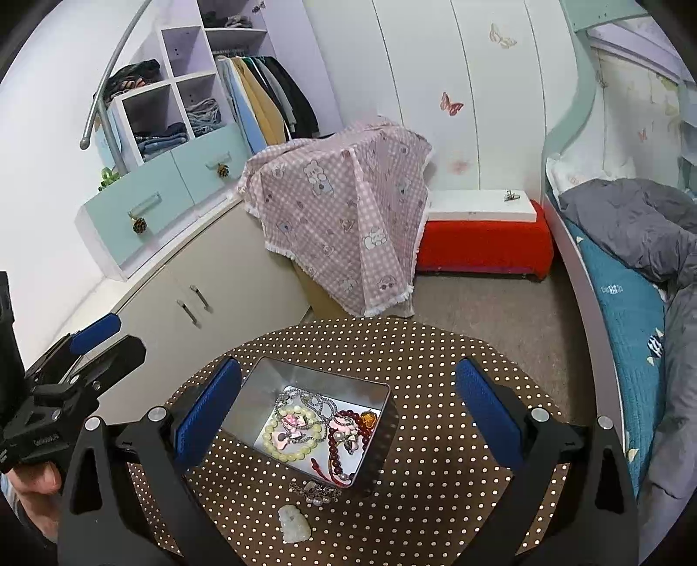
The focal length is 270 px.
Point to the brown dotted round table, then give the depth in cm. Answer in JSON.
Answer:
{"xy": [435, 457], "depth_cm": 20.0}

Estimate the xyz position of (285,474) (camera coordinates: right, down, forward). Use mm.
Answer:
(-62, 193, 218)

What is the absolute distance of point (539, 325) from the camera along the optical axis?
98.2 cm

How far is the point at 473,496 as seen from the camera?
15.8 centimetres

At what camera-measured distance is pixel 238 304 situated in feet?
3.15

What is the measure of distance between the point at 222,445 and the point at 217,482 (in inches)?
1.97

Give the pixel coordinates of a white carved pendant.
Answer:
[294,524]

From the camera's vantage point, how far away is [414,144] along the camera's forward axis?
3.609ft

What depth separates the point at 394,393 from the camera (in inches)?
10.52

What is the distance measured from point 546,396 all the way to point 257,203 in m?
1.03

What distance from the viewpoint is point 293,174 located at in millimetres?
875

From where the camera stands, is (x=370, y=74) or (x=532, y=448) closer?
(x=532, y=448)

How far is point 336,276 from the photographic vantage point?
1070 mm

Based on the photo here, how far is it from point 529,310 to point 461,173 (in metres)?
0.80

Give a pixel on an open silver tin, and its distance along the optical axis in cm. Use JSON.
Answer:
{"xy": [270, 383], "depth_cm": 27.6}

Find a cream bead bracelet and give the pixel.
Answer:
(292, 431)

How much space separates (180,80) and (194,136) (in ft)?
0.85

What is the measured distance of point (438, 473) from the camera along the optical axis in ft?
0.61

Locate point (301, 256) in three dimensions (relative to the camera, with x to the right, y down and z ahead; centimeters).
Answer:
(-18.5, -11.5, 109.6)

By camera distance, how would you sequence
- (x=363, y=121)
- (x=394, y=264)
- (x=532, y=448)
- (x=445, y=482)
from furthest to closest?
(x=363, y=121)
(x=394, y=264)
(x=445, y=482)
(x=532, y=448)

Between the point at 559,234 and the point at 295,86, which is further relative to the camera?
the point at 295,86
